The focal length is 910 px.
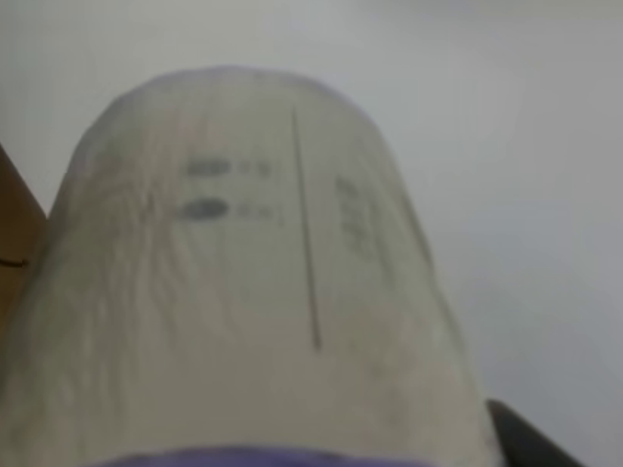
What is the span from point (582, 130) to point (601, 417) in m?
0.106

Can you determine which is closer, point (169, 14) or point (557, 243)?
point (557, 243)

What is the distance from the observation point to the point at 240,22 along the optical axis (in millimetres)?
400

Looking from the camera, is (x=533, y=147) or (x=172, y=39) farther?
(x=172, y=39)

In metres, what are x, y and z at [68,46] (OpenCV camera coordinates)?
(-0.115, -0.089, 0.446)

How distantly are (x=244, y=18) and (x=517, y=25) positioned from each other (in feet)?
0.396

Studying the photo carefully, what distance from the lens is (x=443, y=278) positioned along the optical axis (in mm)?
356

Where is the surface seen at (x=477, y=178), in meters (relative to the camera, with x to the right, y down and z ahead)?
(0.064, -0.022, 0.351)

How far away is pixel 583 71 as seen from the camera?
332 millimetres

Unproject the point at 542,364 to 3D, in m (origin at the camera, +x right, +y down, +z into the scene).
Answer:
(0.087, 0.049, 0.337)

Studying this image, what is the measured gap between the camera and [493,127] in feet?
1.143

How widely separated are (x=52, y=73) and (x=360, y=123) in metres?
0.166

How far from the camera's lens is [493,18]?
1.146 ft

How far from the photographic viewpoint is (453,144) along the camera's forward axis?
356mm

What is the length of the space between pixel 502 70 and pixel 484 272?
78 millimetres

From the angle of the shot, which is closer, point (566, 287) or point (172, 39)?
point (566, 287)

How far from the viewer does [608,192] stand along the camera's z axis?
1.073 feet

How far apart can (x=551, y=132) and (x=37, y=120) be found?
0.251m

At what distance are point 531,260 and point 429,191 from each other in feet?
0.163

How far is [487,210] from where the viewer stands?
0.349 m

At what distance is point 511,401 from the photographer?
0.342m
